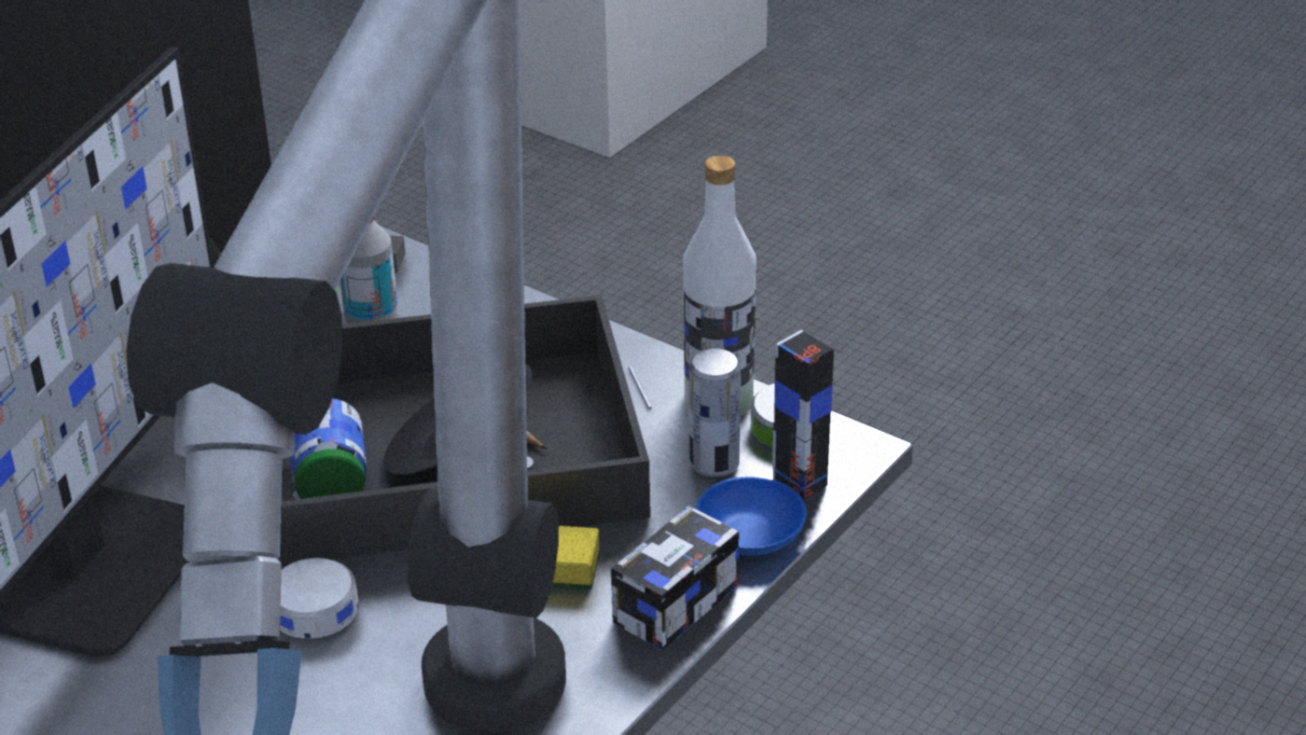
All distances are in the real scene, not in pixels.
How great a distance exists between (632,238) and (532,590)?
1.935m

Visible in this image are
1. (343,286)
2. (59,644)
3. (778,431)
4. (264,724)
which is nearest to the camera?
(264,724)

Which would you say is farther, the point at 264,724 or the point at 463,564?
the point at 463,564

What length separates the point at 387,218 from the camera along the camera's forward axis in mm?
3808

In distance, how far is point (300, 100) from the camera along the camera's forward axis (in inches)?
163.77

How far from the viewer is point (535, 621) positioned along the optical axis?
6.601ft

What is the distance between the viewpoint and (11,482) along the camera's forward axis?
1.947 metres

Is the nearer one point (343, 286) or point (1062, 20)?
point (343, 286)

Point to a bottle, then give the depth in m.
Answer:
[370, 280], 2.419 m

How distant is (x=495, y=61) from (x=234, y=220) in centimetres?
114.7

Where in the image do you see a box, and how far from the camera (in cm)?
(802, 413), 213.9 cm

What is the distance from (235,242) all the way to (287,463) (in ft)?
2.831

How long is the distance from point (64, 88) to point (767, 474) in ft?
2.966

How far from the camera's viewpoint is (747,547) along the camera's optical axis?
210.2 cm

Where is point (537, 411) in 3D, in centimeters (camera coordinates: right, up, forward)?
(-12.5, -4.8, 232.6)

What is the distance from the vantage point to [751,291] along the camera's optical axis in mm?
2236

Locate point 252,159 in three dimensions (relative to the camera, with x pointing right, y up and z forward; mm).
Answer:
(-506, 262, 2698)

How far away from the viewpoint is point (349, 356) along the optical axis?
2356 mm

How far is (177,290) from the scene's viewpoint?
1.381m
